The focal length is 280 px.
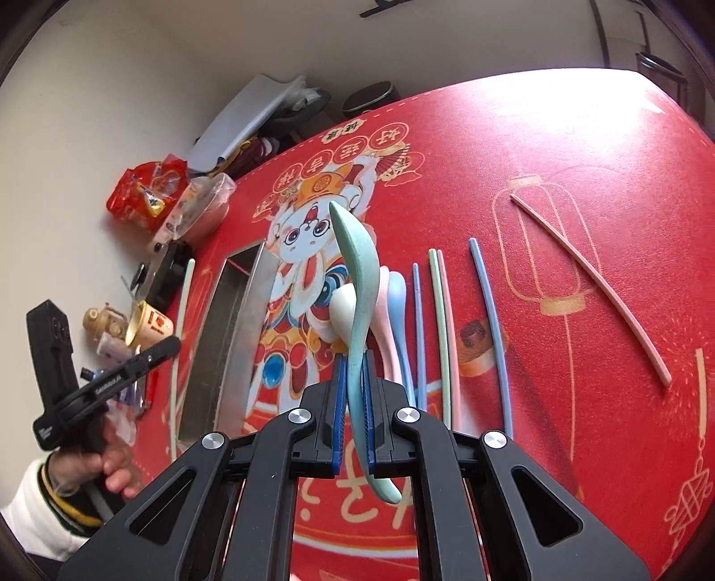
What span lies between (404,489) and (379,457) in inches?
5.69

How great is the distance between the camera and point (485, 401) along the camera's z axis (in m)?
0.168

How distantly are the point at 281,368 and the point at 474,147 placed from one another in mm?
347

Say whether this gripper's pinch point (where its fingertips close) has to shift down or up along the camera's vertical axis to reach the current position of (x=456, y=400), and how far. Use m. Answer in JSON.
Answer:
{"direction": "down", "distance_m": 0.036}

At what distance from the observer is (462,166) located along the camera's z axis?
28.0 cm

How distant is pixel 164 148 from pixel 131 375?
1.024 meters

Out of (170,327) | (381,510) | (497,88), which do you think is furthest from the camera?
(170,327)

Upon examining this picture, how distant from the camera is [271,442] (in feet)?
0.213

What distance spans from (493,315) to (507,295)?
0.024m

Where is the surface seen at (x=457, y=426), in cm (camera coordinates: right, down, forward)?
(7.2, 8.9, 16.5)

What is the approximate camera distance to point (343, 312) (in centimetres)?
25.1

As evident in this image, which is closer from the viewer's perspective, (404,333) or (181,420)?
(404,333)

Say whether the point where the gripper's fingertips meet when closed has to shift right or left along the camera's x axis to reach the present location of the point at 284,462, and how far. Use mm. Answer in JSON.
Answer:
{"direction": "left", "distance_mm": 18}

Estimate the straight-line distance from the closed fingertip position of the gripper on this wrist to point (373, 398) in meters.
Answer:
0.042

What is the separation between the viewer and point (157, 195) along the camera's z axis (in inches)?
24.70

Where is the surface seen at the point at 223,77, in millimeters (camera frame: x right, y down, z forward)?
(-636, -1076, 922)

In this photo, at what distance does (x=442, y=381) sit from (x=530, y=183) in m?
0.215

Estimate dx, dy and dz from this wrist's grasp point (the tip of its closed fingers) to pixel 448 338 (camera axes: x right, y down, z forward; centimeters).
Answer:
(7.2, -0.5, 7.1)

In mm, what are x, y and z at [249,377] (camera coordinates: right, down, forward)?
(-119, 93, 293)

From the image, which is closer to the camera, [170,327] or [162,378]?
[162,378]

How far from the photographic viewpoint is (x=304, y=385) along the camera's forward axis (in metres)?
0.255

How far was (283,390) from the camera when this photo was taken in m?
0.266

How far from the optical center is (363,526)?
161 mm

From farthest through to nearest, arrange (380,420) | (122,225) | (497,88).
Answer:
1. (122,225)
2. (497,88)
3. (380,420)

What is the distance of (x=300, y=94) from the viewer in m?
0.847

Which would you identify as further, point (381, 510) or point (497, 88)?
point (497, 88)
